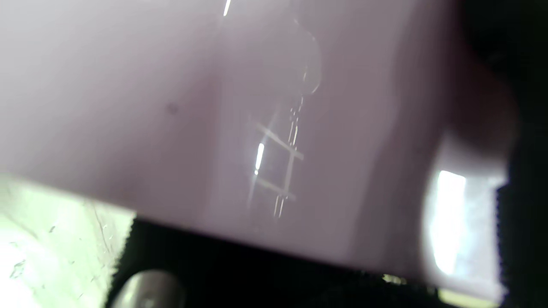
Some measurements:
closer to camera (the point at (46,219) vs the point at (80,230)) = point at (46,219)
deeper of the point at (96,262) and the point at (3,274) = point at (96,262)
the point at (31,265) distance from lens (m) = 0.187
Euclidean the point at (80,230)–the point at (52,217) (m) = 0.046
